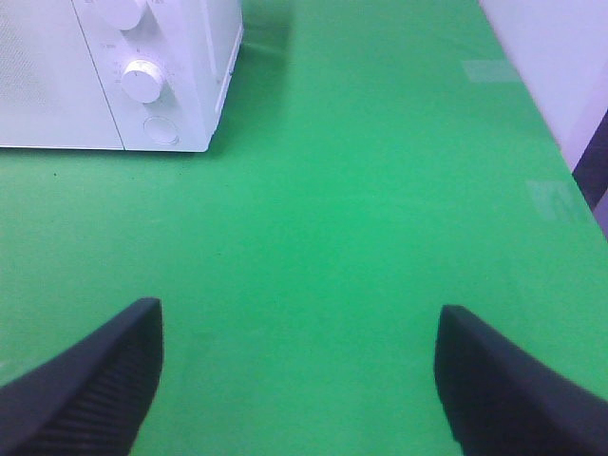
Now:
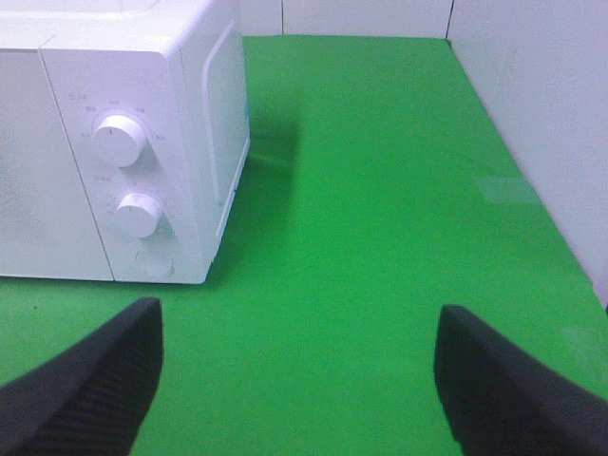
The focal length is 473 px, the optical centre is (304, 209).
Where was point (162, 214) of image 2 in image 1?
[165, 81]
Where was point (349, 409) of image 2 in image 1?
[338, 247]
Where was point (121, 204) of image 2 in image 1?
[126, 70]
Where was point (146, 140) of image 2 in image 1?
[147, 3]
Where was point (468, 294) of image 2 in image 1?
[448, 158]
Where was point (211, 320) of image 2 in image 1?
[215, 184]
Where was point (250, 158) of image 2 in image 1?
[244, 46]
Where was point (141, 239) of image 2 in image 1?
[146, 106]
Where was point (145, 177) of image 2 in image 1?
[148, 42]
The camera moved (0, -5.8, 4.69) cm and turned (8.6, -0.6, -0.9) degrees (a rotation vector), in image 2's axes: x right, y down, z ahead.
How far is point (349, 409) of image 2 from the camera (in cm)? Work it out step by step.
Match in image 1: (338, 247)
Lens distortion: small
Corrected for the turn = (338, 247) rotated by (-8.6, 0.6, 0.9) degrees = (343, 321)
Shift in y = 321 - 409 = -88 px
Pixels from centre = 321 - 209 = 112 px
Depth = (focal length · move down - pixels from centre · move ahead) / shift = (473 · (-5.8) - 112 · 4.69) / (-88) = (-2743.4 - 525.28) / (-88) = -3268.68 / (-88) = 37.1 cm
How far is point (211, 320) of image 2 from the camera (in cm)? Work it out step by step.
Match in image 1: (215, 184)
Lens distortion: small
Corrected for the turn = (215, 184) rotated by (-8.6, 0.6, 0.9) degrees = (220, 254)
Shift in y = 254 - 320 = -66 px
Pixels from centre = 254 - 209 = 45 px
Depth = (focal length · move down - pixels from centre · move ahead) / shift = (473 · (-5.8) - 45 · 4.69) / (-66) = (-2743.4 - 211.05) / (-66) = -2954.45 / (-66) = 44.8 cm
